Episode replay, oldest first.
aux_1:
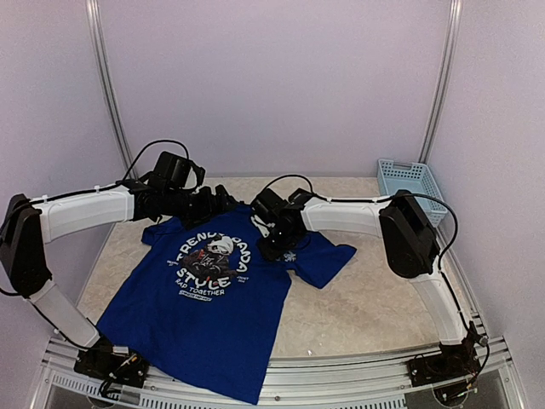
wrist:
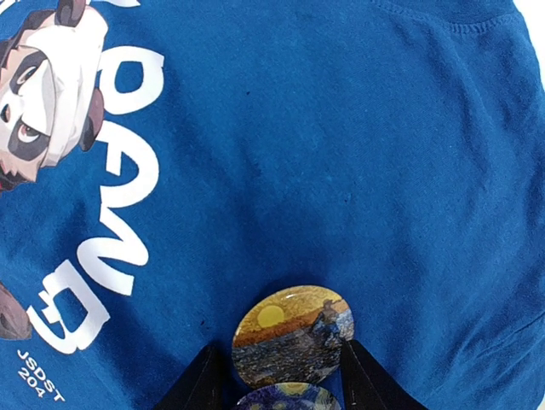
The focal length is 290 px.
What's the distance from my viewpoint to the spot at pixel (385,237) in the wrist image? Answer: Approx. 9.5 centimeters.
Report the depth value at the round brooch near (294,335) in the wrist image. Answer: Approx. 8.9 centimeters.
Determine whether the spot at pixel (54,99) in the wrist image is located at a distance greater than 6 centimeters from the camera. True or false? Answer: True.
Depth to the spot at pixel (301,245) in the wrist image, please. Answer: Approx. 9.4 centimeters.
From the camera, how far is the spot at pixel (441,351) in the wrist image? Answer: Approx. 9.4 centimeters.
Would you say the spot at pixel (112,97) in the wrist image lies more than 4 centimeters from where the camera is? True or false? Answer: True.
